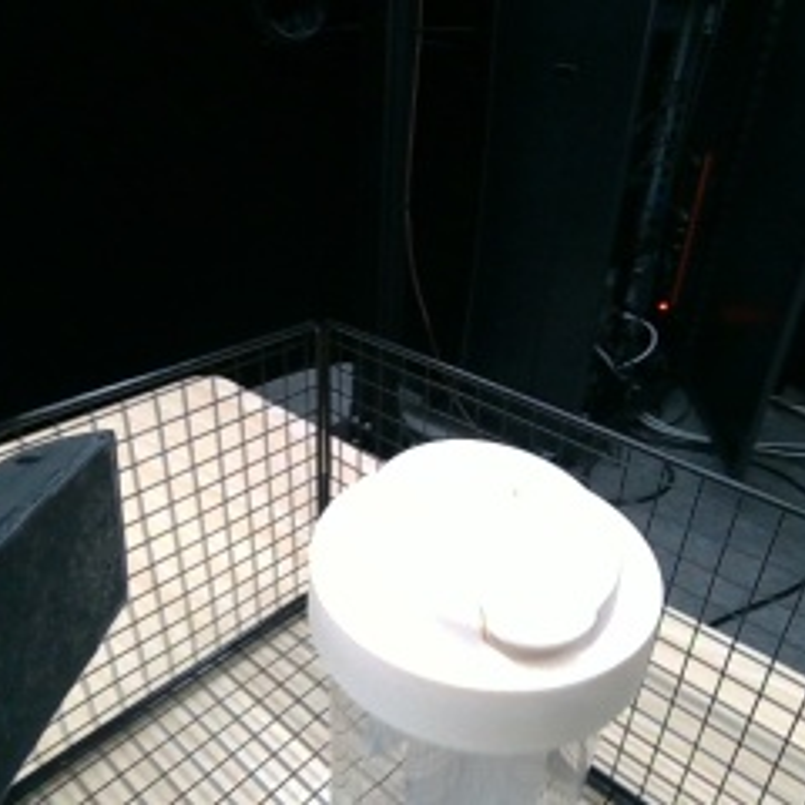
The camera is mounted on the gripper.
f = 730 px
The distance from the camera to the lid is 14.9cm.
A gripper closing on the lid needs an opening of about 7.6cm.
